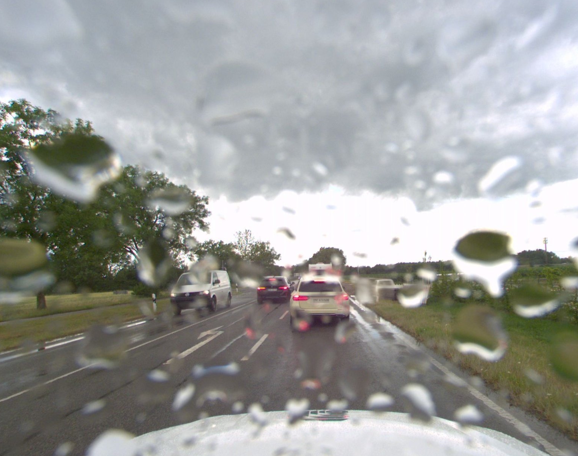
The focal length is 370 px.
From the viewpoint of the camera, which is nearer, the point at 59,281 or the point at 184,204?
the point at 184,204

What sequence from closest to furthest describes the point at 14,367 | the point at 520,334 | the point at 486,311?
1. the point at 14,367
2. the point at 520,334
3. the point at 486,311

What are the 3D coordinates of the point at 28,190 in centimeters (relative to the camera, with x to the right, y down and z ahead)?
(-1288, -170, 1950)

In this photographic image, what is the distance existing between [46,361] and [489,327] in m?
11.0

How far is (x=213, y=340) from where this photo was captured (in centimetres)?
861

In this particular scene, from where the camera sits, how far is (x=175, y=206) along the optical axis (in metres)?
35.4

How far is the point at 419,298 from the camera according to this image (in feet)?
63.8

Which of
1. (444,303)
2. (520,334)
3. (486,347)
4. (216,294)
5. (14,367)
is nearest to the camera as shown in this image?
(486,347)

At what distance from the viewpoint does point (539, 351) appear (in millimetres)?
6797

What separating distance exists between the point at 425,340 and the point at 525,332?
14.6 feet

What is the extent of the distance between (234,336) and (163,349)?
1.81 meters

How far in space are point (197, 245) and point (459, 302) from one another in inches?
1275

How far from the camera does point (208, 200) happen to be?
3769 cm

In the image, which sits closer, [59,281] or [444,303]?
[444,303]

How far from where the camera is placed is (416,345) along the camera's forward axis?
730 centimetres

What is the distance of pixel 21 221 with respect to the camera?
1988 cm

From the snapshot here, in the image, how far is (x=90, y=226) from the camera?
21854mm

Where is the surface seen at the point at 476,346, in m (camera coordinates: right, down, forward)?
(3.43, 2.13, 6.25)

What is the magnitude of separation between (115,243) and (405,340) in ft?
77.3

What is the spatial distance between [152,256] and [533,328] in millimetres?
33706

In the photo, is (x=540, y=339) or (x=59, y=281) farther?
(x=59, y=281)

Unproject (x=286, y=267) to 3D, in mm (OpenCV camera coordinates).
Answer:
(-53, 2133, 19440)

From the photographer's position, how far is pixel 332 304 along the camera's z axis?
33.7 ft
